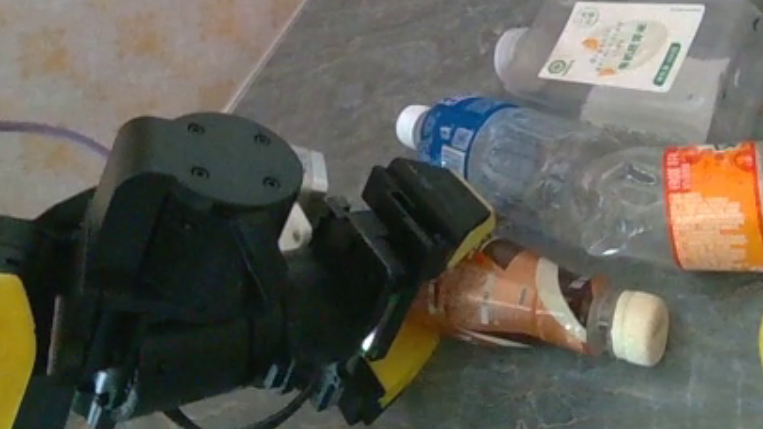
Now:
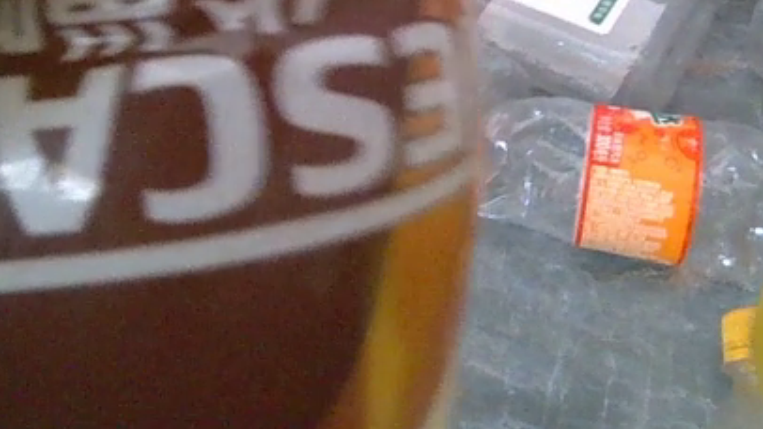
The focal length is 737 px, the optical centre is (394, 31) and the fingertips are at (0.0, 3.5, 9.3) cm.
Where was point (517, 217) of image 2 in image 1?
[623, 250]
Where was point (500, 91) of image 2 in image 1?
[589, 155]
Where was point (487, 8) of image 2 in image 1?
[575, 95]
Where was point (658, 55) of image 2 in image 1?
[713, 98]
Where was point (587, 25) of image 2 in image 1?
[652, 88]
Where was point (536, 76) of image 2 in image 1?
[625, 139]
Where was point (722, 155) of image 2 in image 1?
out of view
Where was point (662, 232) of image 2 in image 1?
[742, 238]
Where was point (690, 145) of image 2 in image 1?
[746, 161]
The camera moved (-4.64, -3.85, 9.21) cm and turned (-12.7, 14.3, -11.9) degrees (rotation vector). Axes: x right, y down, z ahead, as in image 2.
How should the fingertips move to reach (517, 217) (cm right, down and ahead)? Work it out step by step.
In image 1: (623, 250)
Lens distortion: small
Without the rotation = (623, 250) rotated by (12.7, -14.3, 11.9) degrees = (398, 97)
Shift in y = 97 − 217 = -120 px
Pixels from centre = 97 − 31 = 66 px
Depth = (focal length × move down − pixels from centre × move ahead) / shift = (737 × (-3.85) − 66 × 9.21) / (-120) = (-2837.45 − 607.86) / (-120) = -3445.31 / (-120) = 28.7 cm
Right of the camera = (x − centre x) × depth / focal length = (517 − 394) × 28.7 / 737 = 4.8 cm
Down from the camera = (y − centre y) × depth / focal length = (217 − 31) × 28.7 / 737 = 7.2 cm
From the fingertips = (right, down, depth) − fingertips = (4.8, 7.2, 28.7) − (0.0, 3.5, 9.3) = (4.8, 3.7, 19.4) cm
Is that point where the fingertips would close? no
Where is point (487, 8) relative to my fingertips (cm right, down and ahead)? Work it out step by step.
In image 1: (575, 95)
Lens distortion: small
Without the rotation = (575, 95) rotated by (12.7, -14.3, 11.9) degrees = (389, -52)
Shift in x = 389 − 487 = -98 px
Pixels from centre = 389 − 394 = -5 px
Depth = (focal length × move right − pixels from centre × move ahead) / shift = (737 × (-4.64) − (-5) × 9.21) / (-98) = (-3419.68 − (-46.05)) / (-98) = -3373.63 / (-98) = 34.4 cm
Right of the camera = (x − centre x) × depth / focal length = (487 − 394) × 34.4 / 737 = 4.3 cm
Down from the camera = (y − centre y) × depth / focal length = (8 − 31) × 34.4 / 737 = -1.1 cm
From the fingertips = (right, down, depth) − fingertips = (4.3, -1.1, 34.4) − (0.0, 3.5, 9.3) = (4.3, -4.6, 25.1) cm
Is that point where the fingertips would close? no
